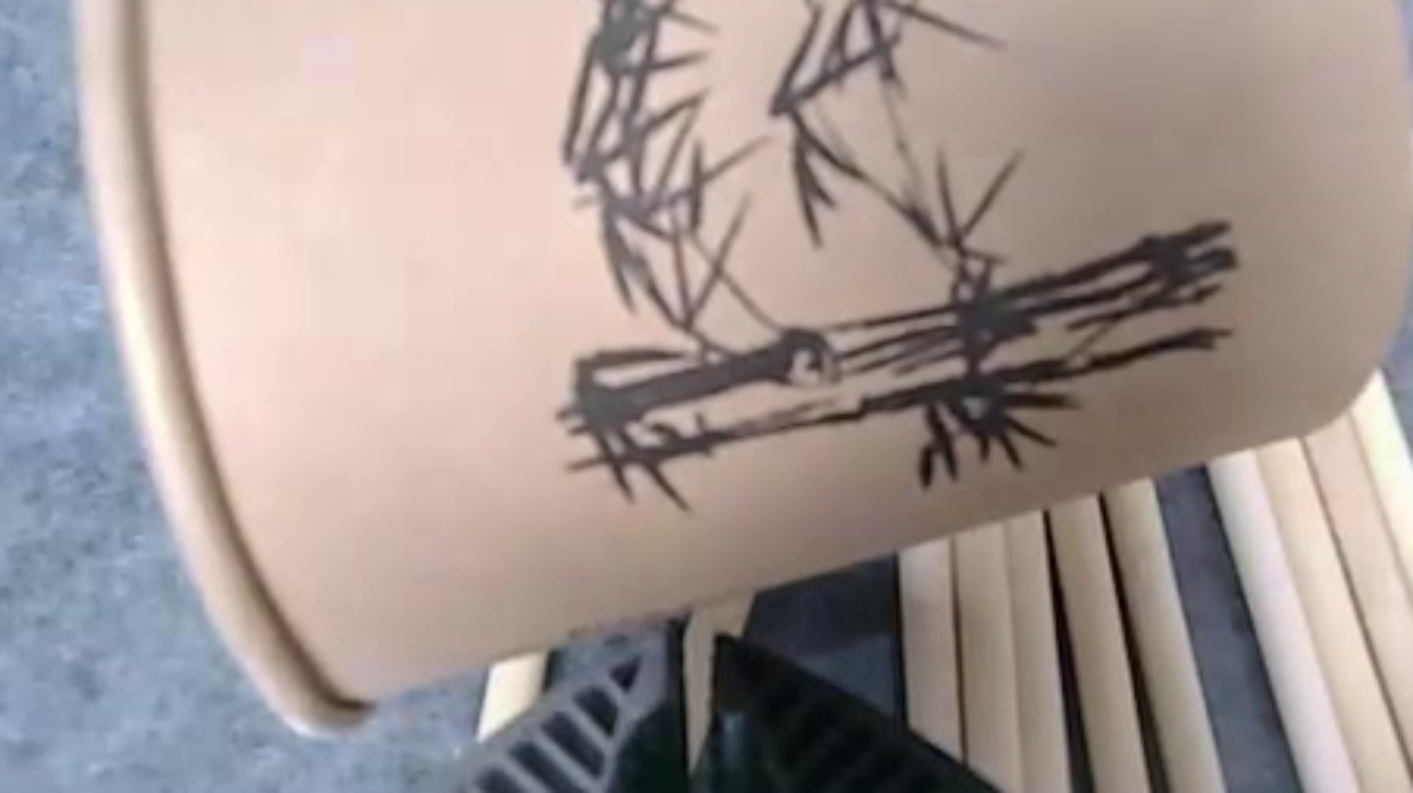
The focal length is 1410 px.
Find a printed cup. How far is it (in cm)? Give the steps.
Position in the image: (740, 214)
Edges: (106, 257), (1402, 297)
Size in pixels = √((1402 − 106)² + (297 − 257)²) = 1297 px
Actual size ≈ 7.8 cm
Distance = focal length × actual size / size in pixels = 1410 × 7.8 / 1297 = 8.5 cm
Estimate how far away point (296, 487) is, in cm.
7.6
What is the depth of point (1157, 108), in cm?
8.5
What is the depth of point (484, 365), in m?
0.077
